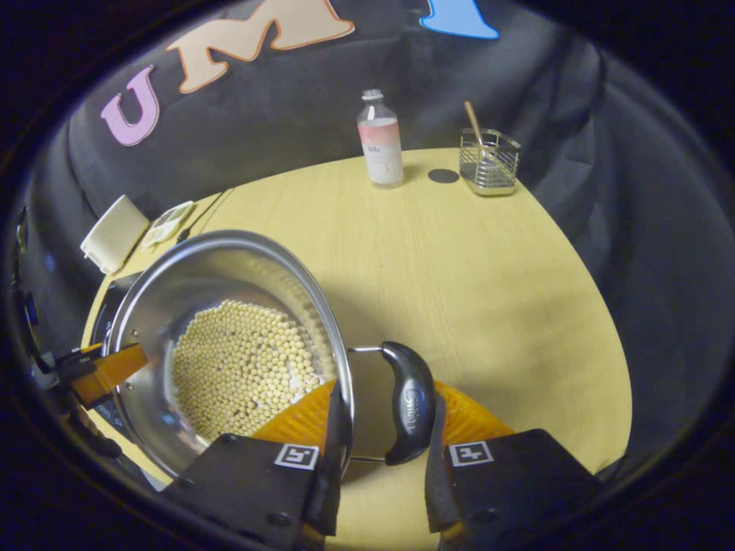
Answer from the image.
range to the point at (444, 292): 0.259 m
the point at (388, 136)/the point at (479, 428) farther from lens: the point at (388, 136)
the point at (243, 388) z distance from camera: 0.185 m
the point at (390, 191) distance to camera: 0.395 m
the point at (492, 159) range from camera: 0.299 m
the point at (550, 424) observed depth: 0.143 m
